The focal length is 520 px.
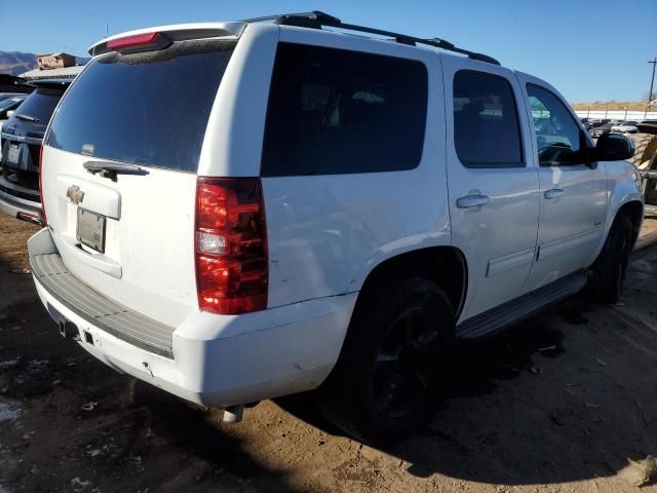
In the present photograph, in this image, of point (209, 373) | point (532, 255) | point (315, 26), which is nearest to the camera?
point (209, 373)

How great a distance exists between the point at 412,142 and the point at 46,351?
283 cm

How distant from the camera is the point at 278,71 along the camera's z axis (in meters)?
2.04

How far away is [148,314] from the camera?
224 centimetres

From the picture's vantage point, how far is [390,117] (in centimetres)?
250

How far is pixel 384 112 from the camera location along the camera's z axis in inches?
97.7

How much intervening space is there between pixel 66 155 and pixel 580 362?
3646mm

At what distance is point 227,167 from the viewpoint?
1.88 metres

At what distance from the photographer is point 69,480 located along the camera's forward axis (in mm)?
2400

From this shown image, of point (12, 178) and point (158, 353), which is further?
point (12, 178)

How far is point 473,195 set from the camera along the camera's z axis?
283 centimetres

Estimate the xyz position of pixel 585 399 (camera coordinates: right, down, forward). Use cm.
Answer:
(164, 97, 333)

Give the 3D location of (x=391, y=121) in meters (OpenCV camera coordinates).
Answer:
(0.30, -0.60, 2.50)

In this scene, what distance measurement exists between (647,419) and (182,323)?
2.80 meters

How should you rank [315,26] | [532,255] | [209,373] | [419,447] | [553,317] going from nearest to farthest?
1. [209,373]
2. [315,26]
3. [419,447]
4. [532,255]
5. [553,317]

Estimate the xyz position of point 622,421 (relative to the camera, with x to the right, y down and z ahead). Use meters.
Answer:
(1.74, 1.04, 3.10)

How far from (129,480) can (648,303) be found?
16.1 ft

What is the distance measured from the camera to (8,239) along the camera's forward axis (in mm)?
6215

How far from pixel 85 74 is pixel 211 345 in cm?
192

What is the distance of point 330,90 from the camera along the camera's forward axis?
7.36ft

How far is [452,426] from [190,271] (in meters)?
1.81

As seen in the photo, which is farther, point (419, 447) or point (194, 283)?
point (419, 447)

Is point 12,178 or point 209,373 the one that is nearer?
point 209,373
